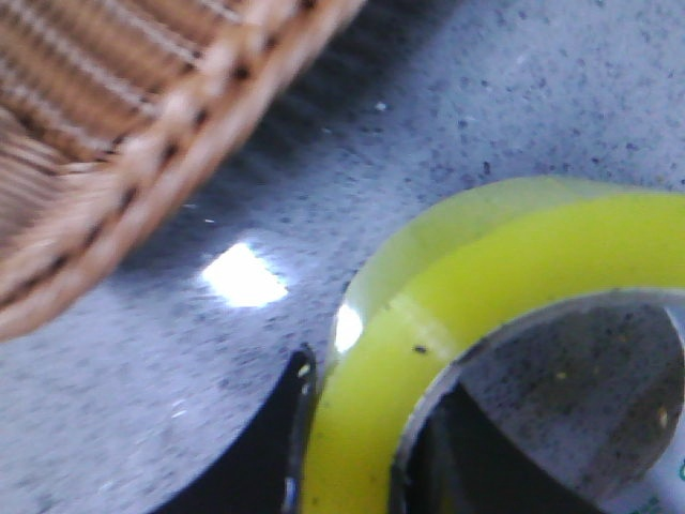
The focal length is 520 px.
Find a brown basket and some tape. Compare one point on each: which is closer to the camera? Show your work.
Brown basket: at (130, 95), depth ≈ 16.9 cm
Tape: at (505, 251), depth ≈ 7.9 cm
Compare the depths: 7.9 < 16.9
Answer: tape
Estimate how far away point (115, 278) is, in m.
0.185
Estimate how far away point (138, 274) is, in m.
0.185
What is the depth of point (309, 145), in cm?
18.2
